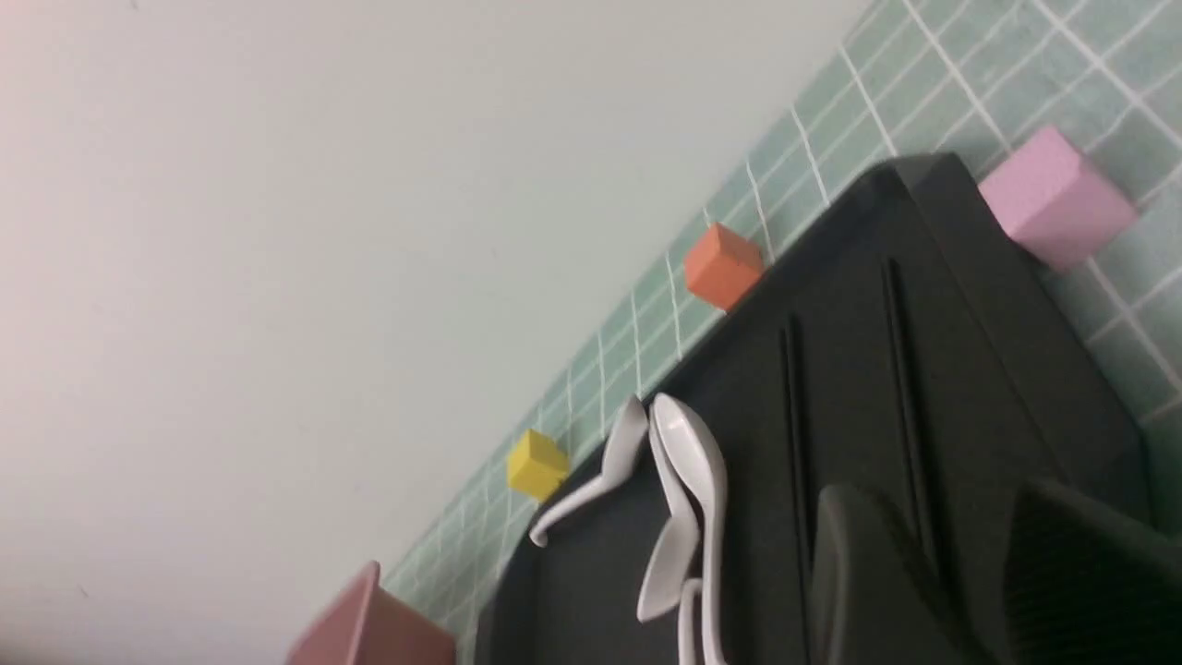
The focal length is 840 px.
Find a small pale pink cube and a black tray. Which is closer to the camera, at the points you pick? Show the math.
Small pale pink cube: at (1060, 209), depth: about 29.8 cm
Black tray: at (892, 375), depth: about 36.6 cm
Depths: 29.8 < 36.6
Closer to the camera: small pale pink cube
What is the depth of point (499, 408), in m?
0.762
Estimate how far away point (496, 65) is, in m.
0.565
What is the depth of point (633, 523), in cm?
50.7
